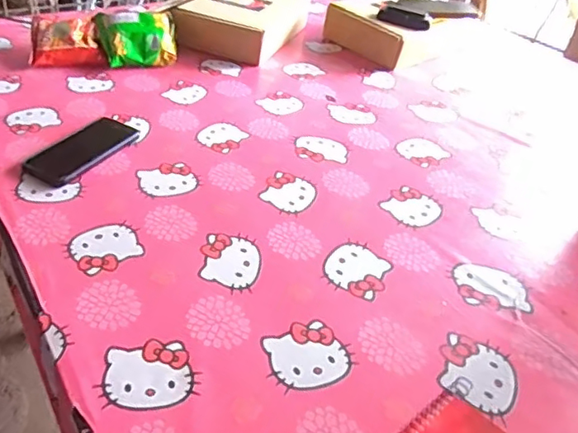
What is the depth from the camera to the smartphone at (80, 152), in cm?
79.0
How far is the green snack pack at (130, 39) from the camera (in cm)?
105.5
